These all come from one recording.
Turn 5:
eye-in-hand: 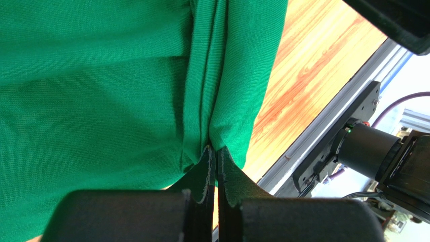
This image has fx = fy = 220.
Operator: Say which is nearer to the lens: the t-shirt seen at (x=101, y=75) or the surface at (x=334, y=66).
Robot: The t-shirt seen at (x=101, y=75).
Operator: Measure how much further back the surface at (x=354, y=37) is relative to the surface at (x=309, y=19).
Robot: 6.1 centimetres.
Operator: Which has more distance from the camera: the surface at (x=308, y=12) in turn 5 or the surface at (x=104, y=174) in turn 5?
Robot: The surface at (x=308, y=12) in turn 5.
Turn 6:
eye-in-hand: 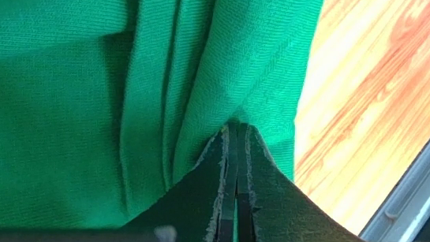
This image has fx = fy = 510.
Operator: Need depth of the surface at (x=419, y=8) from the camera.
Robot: 21.2 centimetres.
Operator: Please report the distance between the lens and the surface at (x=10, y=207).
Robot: 12.0 centimetres.
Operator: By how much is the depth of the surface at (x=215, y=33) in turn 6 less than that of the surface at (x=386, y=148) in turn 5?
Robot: 13.3 centimetres.
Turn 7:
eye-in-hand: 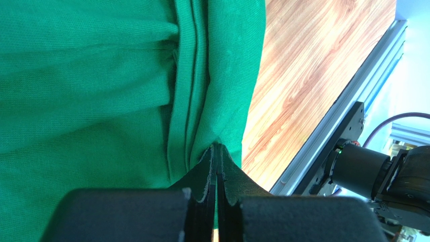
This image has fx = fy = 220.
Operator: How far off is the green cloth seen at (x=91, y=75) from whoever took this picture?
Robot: 9.4 centimetres.
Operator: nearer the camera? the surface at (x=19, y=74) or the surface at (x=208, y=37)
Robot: The surface at (x=19, y=74).
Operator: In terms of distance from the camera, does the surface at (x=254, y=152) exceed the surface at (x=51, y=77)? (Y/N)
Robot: Y.
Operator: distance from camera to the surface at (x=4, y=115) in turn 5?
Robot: 7.8 centimetres.
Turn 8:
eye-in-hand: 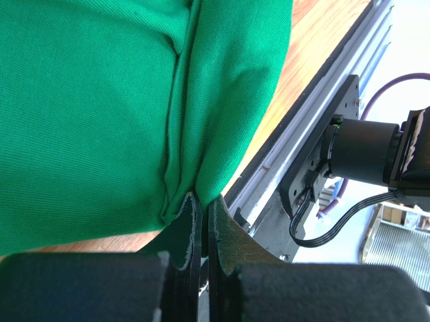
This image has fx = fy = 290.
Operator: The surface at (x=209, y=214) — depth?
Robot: 11.1 centimetres.
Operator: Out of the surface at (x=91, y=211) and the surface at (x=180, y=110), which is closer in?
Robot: The surface at (x=91, y=211).
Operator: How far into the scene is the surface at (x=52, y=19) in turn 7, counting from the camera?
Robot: 7.4 centimetres.
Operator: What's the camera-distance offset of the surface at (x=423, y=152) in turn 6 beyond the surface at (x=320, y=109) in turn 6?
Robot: 10.6 centimetres.
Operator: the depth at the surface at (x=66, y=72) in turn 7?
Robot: 8.8 centimetres.
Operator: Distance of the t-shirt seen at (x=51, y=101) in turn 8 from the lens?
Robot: 9.6 centimetres.
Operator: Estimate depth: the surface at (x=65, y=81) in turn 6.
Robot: 11.8 centimetres.
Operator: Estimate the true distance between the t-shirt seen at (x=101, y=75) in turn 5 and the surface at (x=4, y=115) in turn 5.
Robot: 3.5 centimetres.
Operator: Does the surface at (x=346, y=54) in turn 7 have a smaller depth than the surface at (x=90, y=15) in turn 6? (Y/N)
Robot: N.
